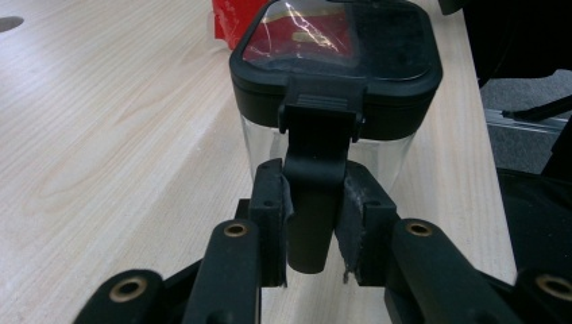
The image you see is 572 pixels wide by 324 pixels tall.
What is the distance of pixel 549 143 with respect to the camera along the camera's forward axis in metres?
1.14

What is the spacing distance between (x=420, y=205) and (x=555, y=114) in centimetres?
136.4

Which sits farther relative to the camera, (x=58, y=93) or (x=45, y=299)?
(x=58, y=93)

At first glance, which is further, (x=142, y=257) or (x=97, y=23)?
(x=97, y=23)

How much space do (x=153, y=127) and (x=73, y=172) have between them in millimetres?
57

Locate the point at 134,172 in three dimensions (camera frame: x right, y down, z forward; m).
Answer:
(-0.097, 0.006, 0.186)

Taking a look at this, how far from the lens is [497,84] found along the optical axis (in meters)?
1.41

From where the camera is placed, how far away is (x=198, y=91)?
9.58 inches

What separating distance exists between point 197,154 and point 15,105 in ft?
0.55

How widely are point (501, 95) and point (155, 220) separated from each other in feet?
5.37

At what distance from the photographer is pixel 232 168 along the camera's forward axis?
18.7 centimetres

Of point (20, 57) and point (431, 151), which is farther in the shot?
point (20, 57)

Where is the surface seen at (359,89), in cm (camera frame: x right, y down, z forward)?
(2.0, -2.0, 8.1)

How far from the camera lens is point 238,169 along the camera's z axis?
0.613 feet

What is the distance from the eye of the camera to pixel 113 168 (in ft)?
0.62

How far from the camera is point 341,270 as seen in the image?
0.473ft

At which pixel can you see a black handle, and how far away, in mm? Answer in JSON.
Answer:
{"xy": [313, 203], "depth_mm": 87}

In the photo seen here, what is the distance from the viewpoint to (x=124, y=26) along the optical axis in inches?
12.99
